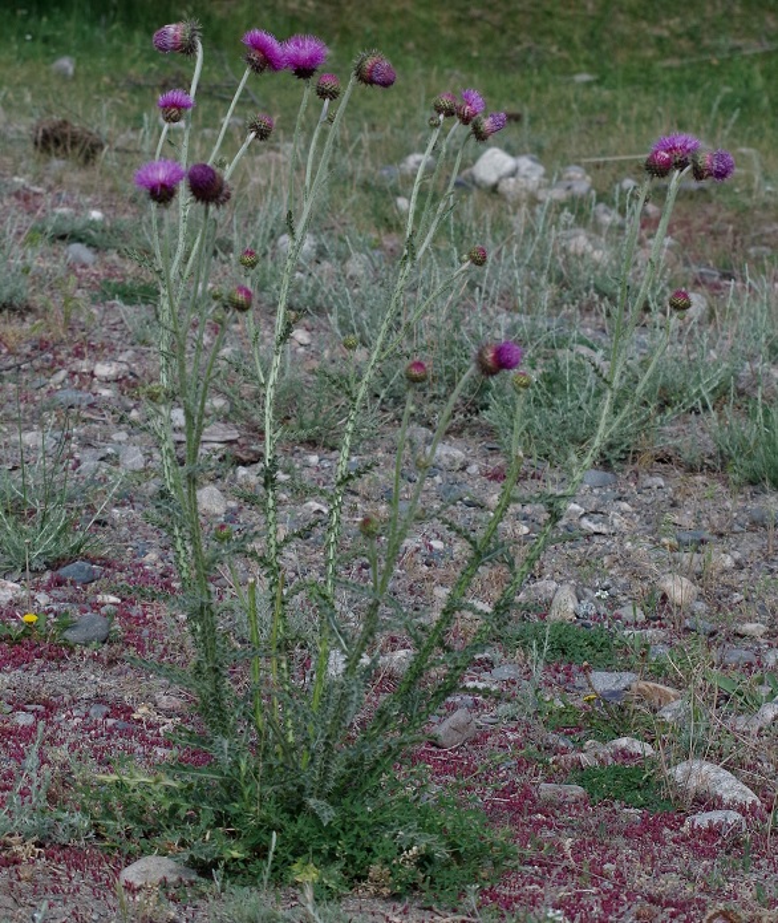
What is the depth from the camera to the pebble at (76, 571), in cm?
792.6
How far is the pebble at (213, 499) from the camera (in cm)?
902.3
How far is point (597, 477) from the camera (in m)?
9.820
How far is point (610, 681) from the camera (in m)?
7.156
